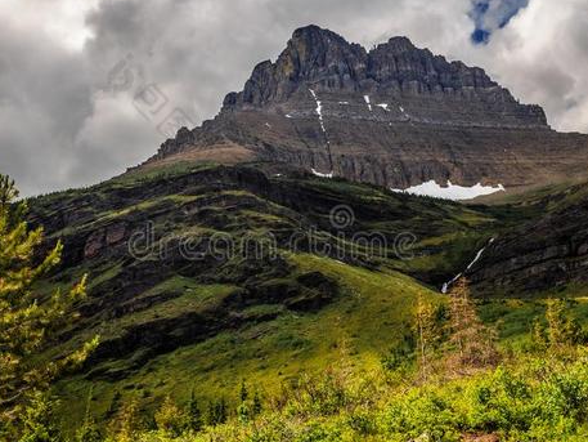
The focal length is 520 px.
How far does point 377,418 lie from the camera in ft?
69.4

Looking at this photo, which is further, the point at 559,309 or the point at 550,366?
the point at 559,309

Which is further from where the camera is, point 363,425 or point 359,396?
point 359,396

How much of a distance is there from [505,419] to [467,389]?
490 centimetres

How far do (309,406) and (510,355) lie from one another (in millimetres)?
29981

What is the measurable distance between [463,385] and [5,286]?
24.4 m

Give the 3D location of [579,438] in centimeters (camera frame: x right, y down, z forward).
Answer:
(756, 576, 1403)

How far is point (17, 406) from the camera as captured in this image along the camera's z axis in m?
27.7

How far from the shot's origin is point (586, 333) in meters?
80.5

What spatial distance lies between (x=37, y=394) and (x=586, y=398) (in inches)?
1016

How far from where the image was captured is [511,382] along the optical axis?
65.0 ft

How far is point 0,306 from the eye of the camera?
27530 mm

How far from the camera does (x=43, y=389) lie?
30981mm

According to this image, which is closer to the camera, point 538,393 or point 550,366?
point 538,393

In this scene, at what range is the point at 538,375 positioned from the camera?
2215 cm

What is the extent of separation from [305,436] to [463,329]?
2520 inches

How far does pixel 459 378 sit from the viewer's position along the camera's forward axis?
33861 mm

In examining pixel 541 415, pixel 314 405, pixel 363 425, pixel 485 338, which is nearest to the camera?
pixel 541 415

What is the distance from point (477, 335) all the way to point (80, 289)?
59424 mm

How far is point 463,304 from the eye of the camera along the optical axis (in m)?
78.3

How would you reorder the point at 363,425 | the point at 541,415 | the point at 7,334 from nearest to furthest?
the point at 541,415 < the point at 363,425 < the point at 7,334

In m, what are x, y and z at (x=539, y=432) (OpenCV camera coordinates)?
(7.31, 6.29, 15.75)

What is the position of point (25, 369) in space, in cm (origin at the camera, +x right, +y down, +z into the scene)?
(-1547, 851, 2962)
